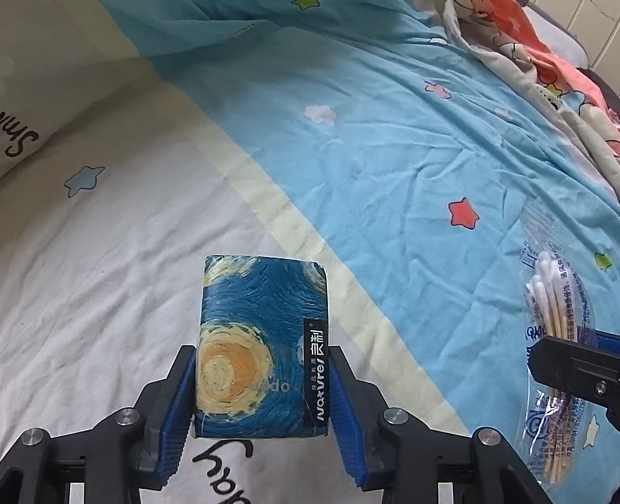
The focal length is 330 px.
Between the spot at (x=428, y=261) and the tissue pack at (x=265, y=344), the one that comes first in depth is the tissue pack at (x=265, y=344).
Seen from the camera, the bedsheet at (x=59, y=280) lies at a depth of 16.7 cm.
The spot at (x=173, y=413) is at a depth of 7.3 cm.
